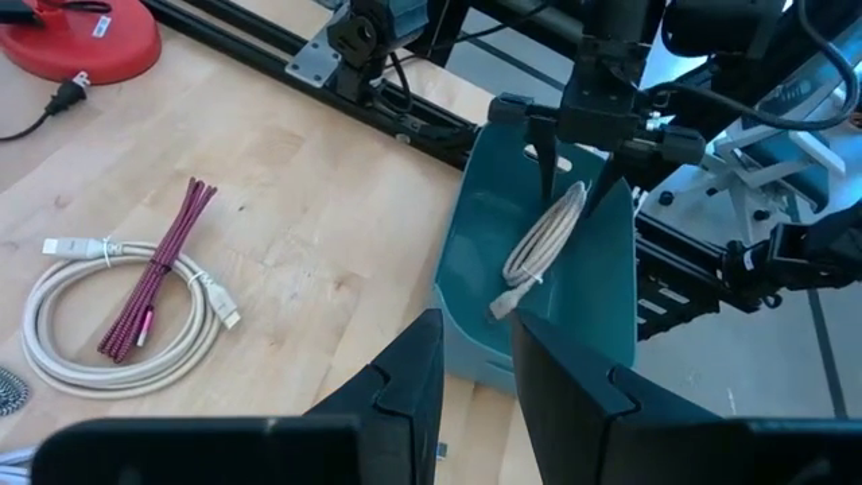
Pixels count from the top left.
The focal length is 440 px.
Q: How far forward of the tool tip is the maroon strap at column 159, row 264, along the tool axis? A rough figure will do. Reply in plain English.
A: The approach depth from the fingertips to the maroon strap at column 159, row 264 is about 25 cm.
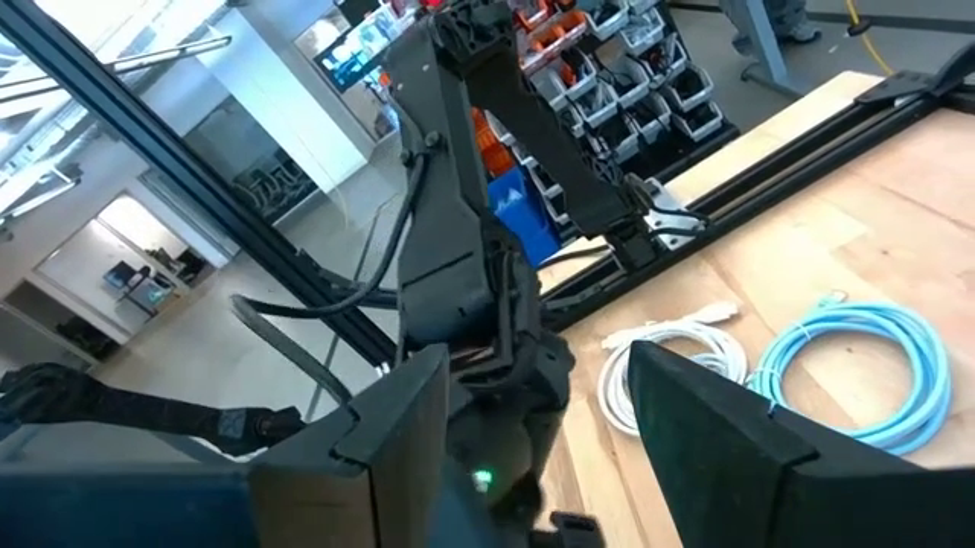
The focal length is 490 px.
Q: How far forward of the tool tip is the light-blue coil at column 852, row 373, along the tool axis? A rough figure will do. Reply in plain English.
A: The approach depth from the fingertips to the light-blue coil at column 852, row 373 is about 25 cm.
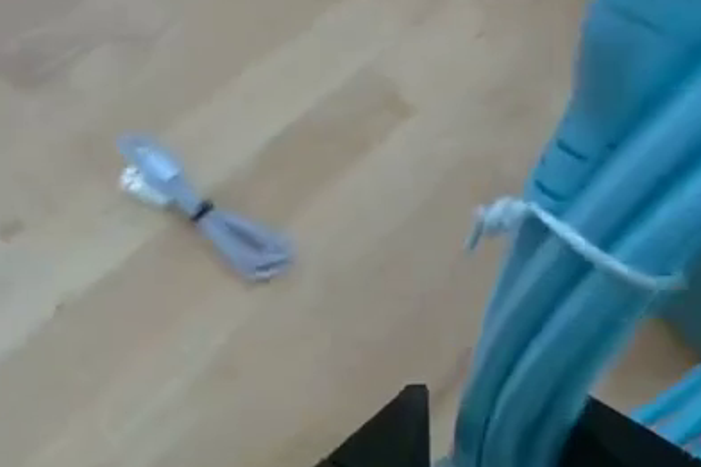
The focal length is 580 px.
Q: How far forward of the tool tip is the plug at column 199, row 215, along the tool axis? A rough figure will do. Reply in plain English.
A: The approach depth from the fingertips to the plug at column 199, row 215 is about 24 cm.
